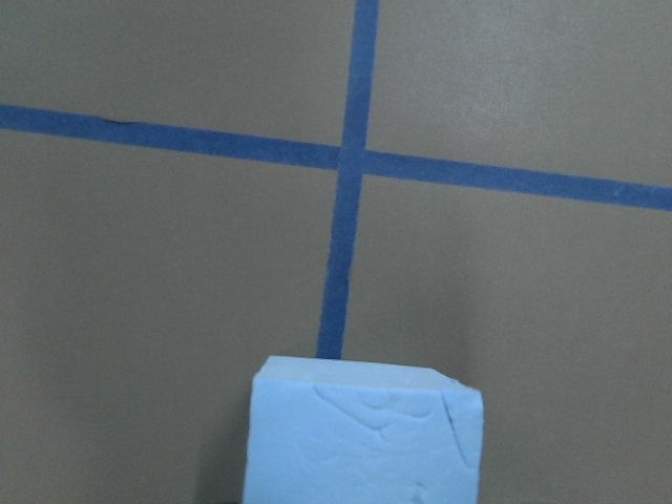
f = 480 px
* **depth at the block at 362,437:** 126 millimeters
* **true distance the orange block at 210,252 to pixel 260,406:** No orange block in view
